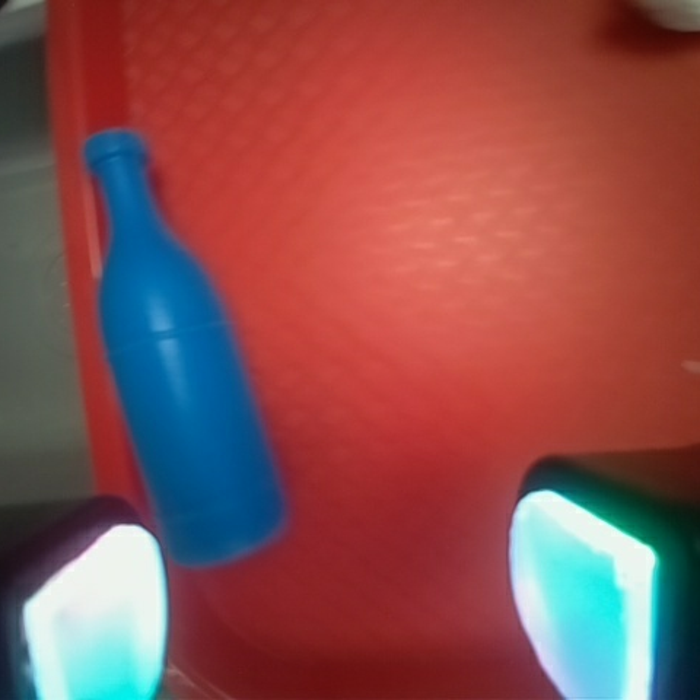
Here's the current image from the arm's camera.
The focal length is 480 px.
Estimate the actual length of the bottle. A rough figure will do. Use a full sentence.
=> The longest measurement of the bottle is around 4 in.
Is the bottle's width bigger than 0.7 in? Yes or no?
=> Yes.
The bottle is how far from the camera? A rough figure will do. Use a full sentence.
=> The camera sees the bottle at a depth of 5 in.
